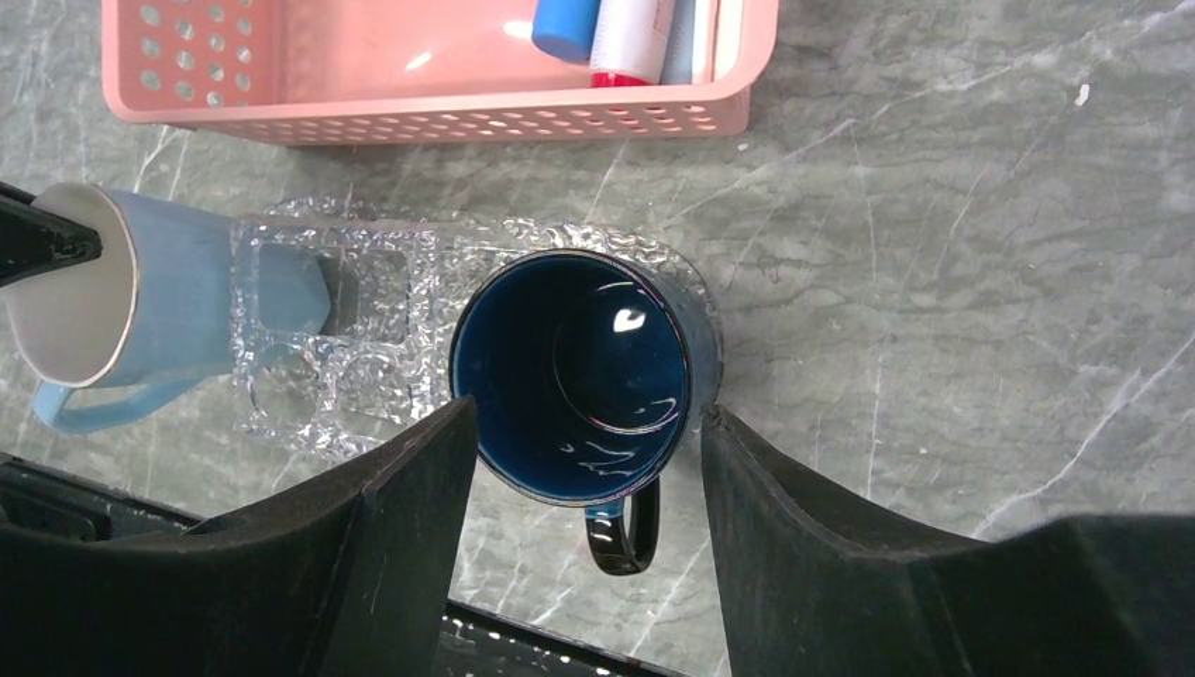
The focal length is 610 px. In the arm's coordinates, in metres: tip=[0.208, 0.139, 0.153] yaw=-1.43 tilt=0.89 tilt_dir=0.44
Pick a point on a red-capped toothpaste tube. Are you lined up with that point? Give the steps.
Red-capped toothpaste tube: at (624, 55)
Spot straight below the gripper: (701, 366)
Gap right in the image ≈ -0.026 m
Gap up in the image ≈ 0.132 m
Image right, in the arm's axes = (cos(yaw), sin(yaw)) = (cos(-1.43), sin(-1.43)) = (0.140, -0.990)
Image up, in the arm's axes = (-sin(yaw), cos(yaw)) = (0.990, 0.140)
Move = gap right × image right + gap up × image up = -0.026 × (0.140, -0.990) + 0.132 × (0.990, 0.140) = (0.127, 0.044) m
Target = tip + move = (0.208, 0.139) + (0.127, 0.044) = (0.335, 0.183) m
Length of the move = √(0.127² + 0.044²) = 0.134 m
Lined up (within 0.02 m)? 0.134 ≥ 0.02, so no
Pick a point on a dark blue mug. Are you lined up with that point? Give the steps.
Dark blue mug: at (586, 366)
Spot straight below the gripper: (701, 366)
Gap right in the image ≈ -0.052 m
Gap up in the image ≈ -0.001 m
Image right, in the arm's axes = (cos(yaw), sin(yaw)) = (cos(-1.43), sin(-1.43)) = (0.140, -0.990)
Image up, in the arm's axes = (-sin(yaw), cos(yaw)) = (0.990, 0.140)
Move = gap right × image right + gap up × image up = -0.052 × (0.140, -0.990) + (-0.001) × (0.990, 0.140) = (-0.008, 0.051) m
Target = tip + move = (0.208, 0.139) + (-0.008, 0.051) = (0.200, 0.190) m
Length of the move = √((-0.008)² + 0.051²) = 0.052 m
Lined up (within 0.02 m)? 0.052 ≥ 0.02, so no
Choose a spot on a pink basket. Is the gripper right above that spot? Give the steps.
Pink basket: at (271, 71)
Spot straight below the gripper: (701, 366)
Gap right in the image ≈ -0.241 m
Gap up in the image ≈ 0.160 m
Image right, in the arm's axes = (cos(yaw), sin(yaw)) = (cos(-1.43), sin(-1.43)) = (0.140, -0.990)
Image up, in the arm's axes = (-sin(yaw), cos(yaw)) = (0.990, 0.140)
Move = gap right × image right + gap up × image up = -0.241 × (0.140, -0.990) + 0.160 × (0.990, 0.140) = (0.125, 0.261) m
Target = tip + move = (0.208, 0.139) + (0.125, 0.261) = (0.333, 0.400) m
Length of the move = √(0.125² + 0.261²) = 0.289 m
Lined up (within 0.02 m)? 0.289 ≥ 0.02, so no
